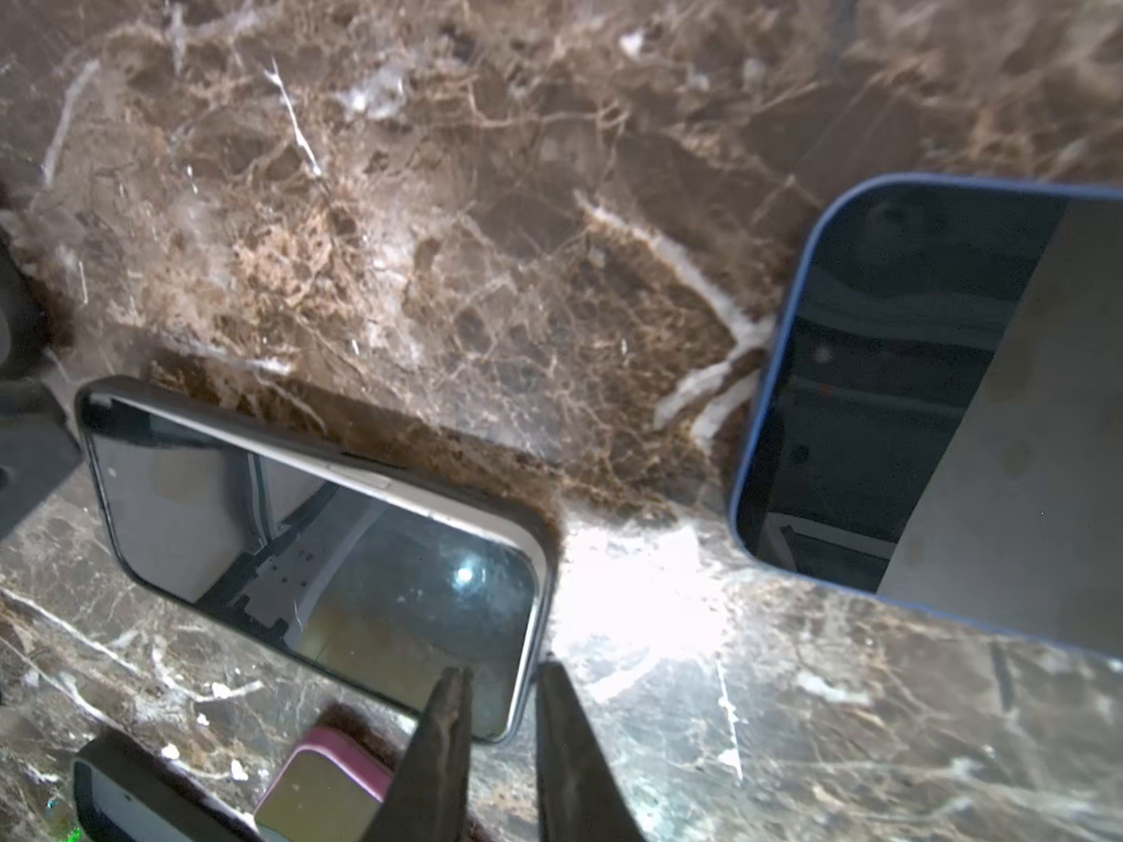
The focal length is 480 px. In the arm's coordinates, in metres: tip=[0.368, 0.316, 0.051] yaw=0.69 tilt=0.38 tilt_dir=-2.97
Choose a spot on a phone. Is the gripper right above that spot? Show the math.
Phone: at (387, 577)
Going straight down, the gripper lands at: (532, 608)
Gap right in the image: about -0.042 m
Gap up in the image: about 0.000 m
Image right, in the arm's axes = (cos(yaw), sin(yaw)) = (cos(0.69), sin(0.69)) = (0.771, 0.637)
Image up, in the arm's axes = (-sin(yaw), cos(yaw)) = (-0.637, 0.771)
Move = gap right * image right + gap up * image up = -0.042 * (0.771, 0.637) + 0.000 * (-0.637, 0.771) = (-0.032, -0.027) m
Goal = tip + move = (0.368, 0.316) + (-0.032, -0.027) = (0.336, 0.289) m
Distance to move = sqrt((-0.032)^2 + (-0.027)^2) = 0.042 m
Lined up (within 0.02 m)? 0.042 >= 0.02, so no
